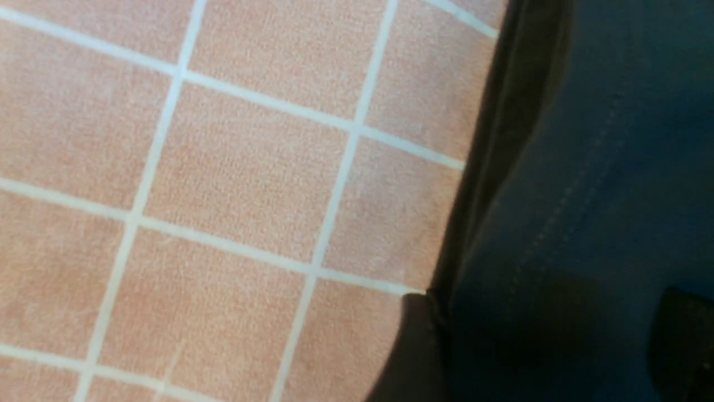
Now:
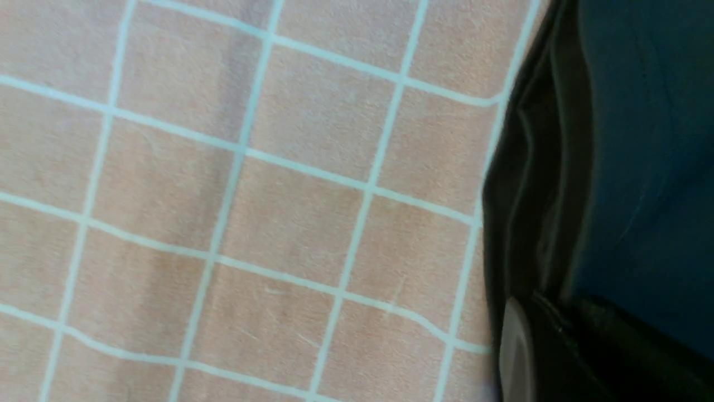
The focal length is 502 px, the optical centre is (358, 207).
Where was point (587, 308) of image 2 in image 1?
on the gripper
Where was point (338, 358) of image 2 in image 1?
out of view
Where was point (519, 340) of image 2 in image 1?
on the gripper
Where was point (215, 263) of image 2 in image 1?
out of view
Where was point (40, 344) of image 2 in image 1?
out of view
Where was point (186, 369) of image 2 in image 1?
out of view
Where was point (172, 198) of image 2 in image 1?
out of view
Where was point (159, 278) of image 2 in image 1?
out of view
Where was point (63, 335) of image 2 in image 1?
out of view
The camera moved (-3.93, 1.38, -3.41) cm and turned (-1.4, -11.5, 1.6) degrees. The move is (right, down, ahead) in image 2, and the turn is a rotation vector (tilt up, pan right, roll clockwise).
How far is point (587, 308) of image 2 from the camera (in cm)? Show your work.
In image 1: it moves with the camera, so can't triangulate
Depth ≈ 10.7 cm
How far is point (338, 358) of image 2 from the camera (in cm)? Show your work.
In image 1: out of view, so can't triangulate
Depth ≈ 18.6 cm
